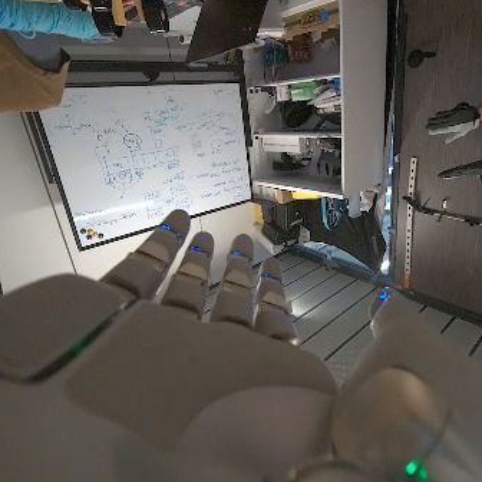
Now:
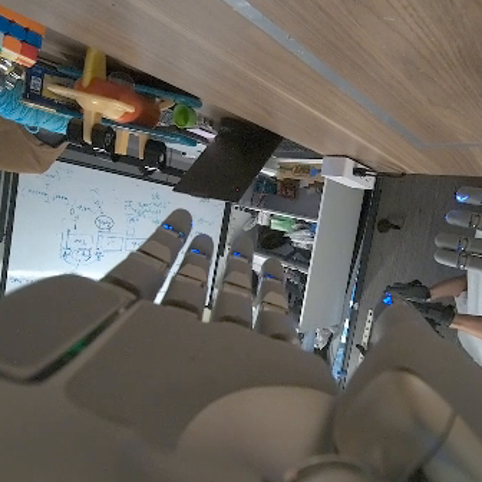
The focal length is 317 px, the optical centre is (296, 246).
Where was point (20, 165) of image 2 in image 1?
[36, 102]
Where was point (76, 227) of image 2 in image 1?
[110, 152]
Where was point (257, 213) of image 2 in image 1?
[274, 88]
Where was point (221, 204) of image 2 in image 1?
[235, 89]
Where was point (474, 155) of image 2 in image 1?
out of view
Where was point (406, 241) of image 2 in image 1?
[444, 66]
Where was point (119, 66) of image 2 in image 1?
out of view
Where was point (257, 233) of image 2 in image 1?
[279, 112]
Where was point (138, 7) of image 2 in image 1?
out of view
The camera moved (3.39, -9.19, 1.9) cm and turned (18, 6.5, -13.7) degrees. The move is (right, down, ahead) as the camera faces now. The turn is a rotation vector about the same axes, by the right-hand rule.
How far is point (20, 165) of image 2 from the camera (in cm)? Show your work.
In image 1: (36, 102)
Lens distortion: small, but non-square pixels can throw off triangulation
Estimated depth ≈ 142.9 cm
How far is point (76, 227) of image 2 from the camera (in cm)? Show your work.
In image 1: (110, 152)
Lens distortion: small, but non-square pixels can throw off triangulation
Estimated depth ≈ 167.0 cm
